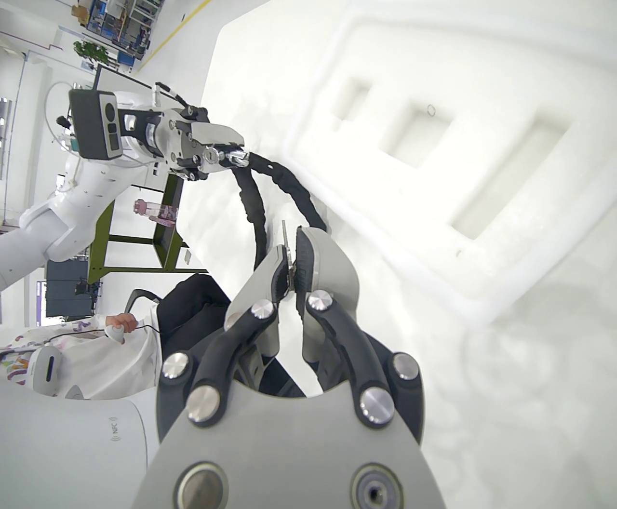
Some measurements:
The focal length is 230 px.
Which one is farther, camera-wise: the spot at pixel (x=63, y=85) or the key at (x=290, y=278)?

The spot at pixel (x=63, y=85).

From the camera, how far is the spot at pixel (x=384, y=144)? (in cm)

Around 22.6 centimeters.

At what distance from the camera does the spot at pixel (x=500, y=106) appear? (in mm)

Around 159 millimeters.

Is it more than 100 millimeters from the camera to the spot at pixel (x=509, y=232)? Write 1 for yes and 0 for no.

1

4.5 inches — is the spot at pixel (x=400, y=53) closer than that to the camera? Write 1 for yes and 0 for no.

0

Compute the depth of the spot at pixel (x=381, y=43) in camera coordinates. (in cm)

Around 22.8 centimeters.

